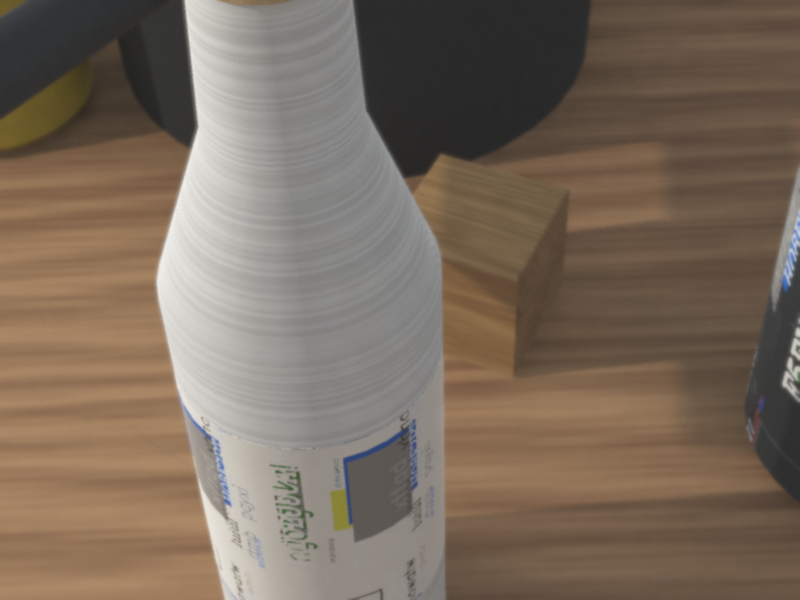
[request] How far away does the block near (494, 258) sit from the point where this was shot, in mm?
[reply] Approximately 427 mm.
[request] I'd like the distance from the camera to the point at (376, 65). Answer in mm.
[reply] Somewhere near 481 mm.
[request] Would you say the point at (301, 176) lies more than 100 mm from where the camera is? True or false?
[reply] True
